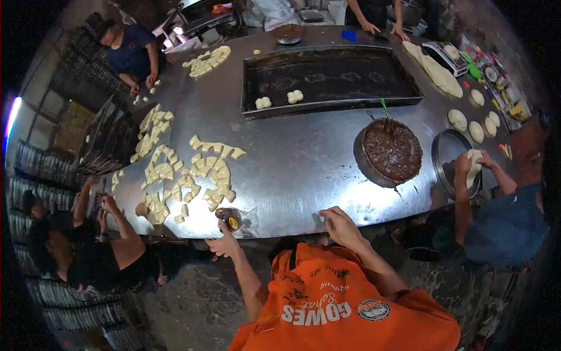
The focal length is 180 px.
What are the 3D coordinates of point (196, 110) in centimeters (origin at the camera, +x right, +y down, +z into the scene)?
(-42.2, -34.2, 77.3)

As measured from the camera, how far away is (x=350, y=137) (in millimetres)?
627

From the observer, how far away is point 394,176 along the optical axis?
0.522 metres

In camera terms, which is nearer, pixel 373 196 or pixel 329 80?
pixel 373 196

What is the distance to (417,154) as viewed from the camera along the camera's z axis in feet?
1.691

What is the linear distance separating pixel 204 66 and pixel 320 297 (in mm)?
1207

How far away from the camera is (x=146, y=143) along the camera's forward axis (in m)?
0.776

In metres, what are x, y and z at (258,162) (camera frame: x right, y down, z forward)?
(-0.084, -0.064, 0.651)

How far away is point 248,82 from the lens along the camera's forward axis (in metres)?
0.756

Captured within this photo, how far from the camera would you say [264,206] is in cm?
60.6

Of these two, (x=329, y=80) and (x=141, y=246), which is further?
(x=329, y=80)

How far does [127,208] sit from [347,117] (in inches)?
46.20

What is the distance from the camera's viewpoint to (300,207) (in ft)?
1.930

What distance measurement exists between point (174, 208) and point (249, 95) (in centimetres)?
59.2

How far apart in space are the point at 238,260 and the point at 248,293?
0.339 feet

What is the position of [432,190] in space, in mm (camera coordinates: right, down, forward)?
(595, 44, 522)

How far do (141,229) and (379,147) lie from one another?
1088 mm

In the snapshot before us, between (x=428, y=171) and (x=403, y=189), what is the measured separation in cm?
15.1

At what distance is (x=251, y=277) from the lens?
1.480ft

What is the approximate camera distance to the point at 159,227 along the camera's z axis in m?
0.650
